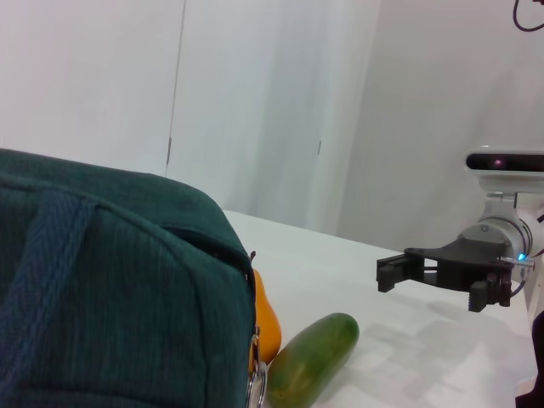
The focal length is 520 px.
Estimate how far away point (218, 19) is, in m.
0.85
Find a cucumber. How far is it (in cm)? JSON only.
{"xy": [303, 369], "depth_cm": 41.3}
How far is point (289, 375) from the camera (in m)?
0.41
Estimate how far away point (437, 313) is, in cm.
68.5
